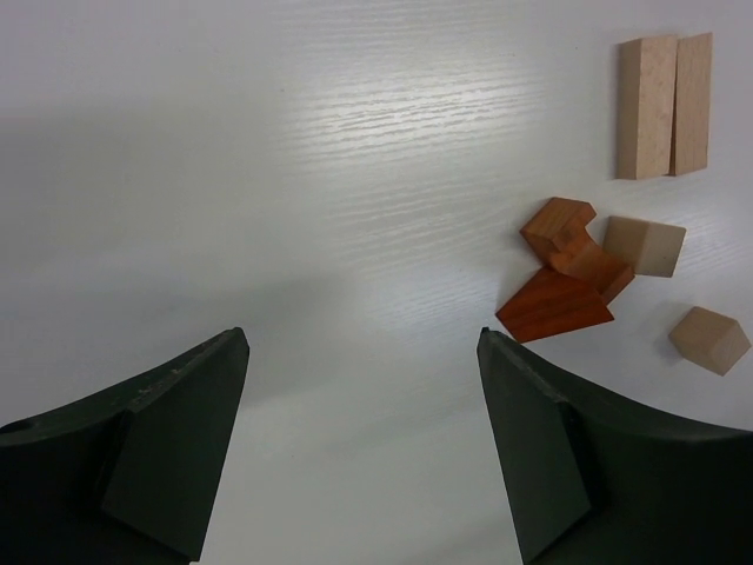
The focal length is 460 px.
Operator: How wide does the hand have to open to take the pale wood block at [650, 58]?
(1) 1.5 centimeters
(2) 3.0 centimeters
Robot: (2)
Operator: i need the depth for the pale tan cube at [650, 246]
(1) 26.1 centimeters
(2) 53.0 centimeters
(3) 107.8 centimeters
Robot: (1)
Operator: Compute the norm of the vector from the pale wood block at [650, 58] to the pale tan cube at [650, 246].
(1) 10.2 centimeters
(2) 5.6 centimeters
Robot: (1)
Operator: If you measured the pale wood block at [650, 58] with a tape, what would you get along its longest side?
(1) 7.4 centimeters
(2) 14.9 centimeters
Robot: (1)
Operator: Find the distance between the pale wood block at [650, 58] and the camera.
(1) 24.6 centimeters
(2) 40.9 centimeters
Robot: (1)
